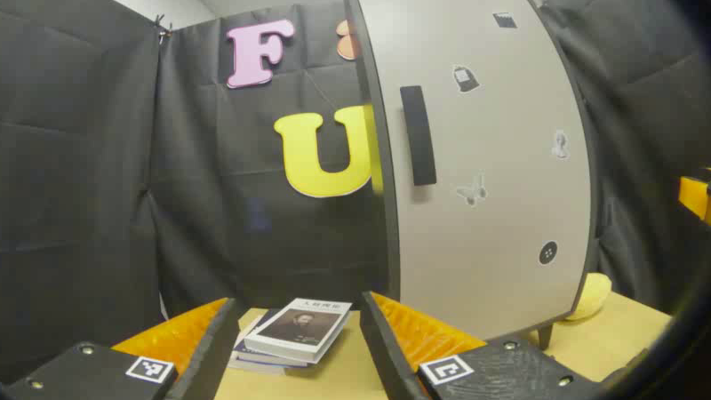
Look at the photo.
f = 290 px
The black vertical handle at (418,136) sits 15.3 inches from the camera.
Between the spot at (456,146) and the spot at (87,184), the lens is nearest to the spot at (456,146).
The spot at (205,86) is at a depth of 37.1 inches.
The additional distance from the camera to the spot at (249,8), beyond the spot at (268,106), is 56.7 inches.
As the crow flies, the black vertical handle at (418,136) to the spot at (205,86) is 38.4 inches.
Taking depth into account, the spot at (268,106) and the spot at (456,146) are 31.2 inches apart.
A string stretched from the spot at (249,8) to the spot at (285,76) would measure 102.0 inches.
The depth of the spot at (285,76) is 38.4 inches.
